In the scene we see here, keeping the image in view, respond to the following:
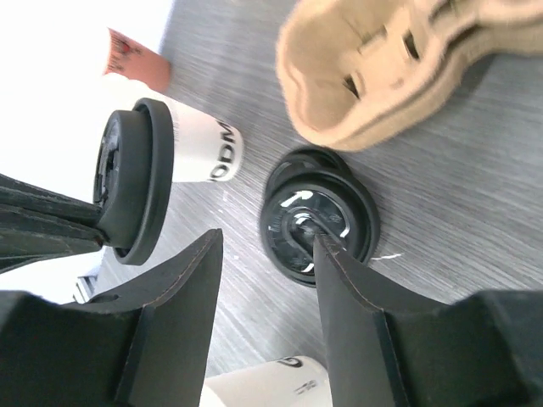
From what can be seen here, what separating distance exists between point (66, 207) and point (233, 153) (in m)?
0.205

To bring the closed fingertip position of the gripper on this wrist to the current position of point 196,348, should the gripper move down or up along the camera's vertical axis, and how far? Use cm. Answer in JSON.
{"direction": "down", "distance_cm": 2.7}

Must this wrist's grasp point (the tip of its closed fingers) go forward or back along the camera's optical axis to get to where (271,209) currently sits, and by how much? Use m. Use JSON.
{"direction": "forward", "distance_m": 0.094}

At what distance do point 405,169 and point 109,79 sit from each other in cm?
24.1

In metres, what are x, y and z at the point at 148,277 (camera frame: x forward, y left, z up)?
(0.091, 0.034, -0.020)

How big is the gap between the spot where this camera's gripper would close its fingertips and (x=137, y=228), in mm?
59

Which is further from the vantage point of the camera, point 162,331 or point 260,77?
point 260,77

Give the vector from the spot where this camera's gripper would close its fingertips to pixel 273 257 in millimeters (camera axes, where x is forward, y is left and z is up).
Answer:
(97, -3, -22)

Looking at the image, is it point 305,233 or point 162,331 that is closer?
point 162,331

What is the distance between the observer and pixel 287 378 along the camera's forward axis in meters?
0.234

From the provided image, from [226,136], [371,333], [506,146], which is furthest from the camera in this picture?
[226,136]

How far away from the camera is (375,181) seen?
246 mm

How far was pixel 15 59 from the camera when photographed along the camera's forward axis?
0.439m

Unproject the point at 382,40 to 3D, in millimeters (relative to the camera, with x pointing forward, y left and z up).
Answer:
(219, -73, 108)

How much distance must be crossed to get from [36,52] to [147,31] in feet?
0.503

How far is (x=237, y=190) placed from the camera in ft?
1.141

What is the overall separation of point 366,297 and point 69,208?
12.9cm

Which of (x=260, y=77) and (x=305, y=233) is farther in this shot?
(x=260, y=77)

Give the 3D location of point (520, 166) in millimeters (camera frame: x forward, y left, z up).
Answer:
(188, -142, 21)

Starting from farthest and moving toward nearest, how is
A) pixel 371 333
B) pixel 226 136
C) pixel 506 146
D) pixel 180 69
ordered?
pixel 180 69
pixel 226 136
pixel 506 146
pixel 371 333

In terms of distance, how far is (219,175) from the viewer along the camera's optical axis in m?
0.338

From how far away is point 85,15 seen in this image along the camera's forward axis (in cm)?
46.3

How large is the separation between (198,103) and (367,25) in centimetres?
24.4

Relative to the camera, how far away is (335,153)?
267 mm

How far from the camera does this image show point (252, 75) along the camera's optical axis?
1.127 feet

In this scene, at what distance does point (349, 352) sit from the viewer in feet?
0.267

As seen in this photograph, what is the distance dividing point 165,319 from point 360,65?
218 millimetres
